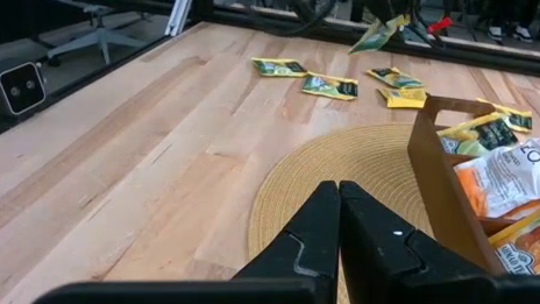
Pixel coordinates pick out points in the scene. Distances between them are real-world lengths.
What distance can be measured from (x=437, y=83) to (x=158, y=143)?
1.386 ft

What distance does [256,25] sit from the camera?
2.379ft

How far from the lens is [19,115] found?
39.7cm

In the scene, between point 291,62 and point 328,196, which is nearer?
point 328,196

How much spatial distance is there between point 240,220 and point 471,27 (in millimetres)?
3738

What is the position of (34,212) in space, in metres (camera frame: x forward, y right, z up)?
(0.301, -0.174, -0.045)

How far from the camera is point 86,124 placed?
0.410 metres

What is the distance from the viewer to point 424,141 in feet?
1.092

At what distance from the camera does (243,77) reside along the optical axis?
536mm

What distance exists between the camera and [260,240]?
28.4 centimetres

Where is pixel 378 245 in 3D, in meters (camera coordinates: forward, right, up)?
(0.067, 0.020, -0.017)

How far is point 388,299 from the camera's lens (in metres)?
0.061

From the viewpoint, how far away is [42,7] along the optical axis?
9.181ft

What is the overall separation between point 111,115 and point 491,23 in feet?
12.458

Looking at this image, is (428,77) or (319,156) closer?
(319,156)

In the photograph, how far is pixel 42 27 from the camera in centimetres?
286.3

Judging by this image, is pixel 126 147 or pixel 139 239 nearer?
pixel 139 239

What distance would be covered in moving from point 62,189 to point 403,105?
38.5 centimetres

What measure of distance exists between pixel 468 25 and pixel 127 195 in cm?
377.6

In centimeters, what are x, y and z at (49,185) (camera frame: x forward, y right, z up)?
(32.6, -17.7, -2.7)

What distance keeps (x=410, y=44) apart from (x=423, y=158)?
41.6cm

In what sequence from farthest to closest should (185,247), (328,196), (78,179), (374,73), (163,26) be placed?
(163,26) > (374,73) > (78,179) > (185,247) > (328,196)

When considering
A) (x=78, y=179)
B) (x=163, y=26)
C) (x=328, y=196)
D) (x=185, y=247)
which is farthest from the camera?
(x=163, y=26)
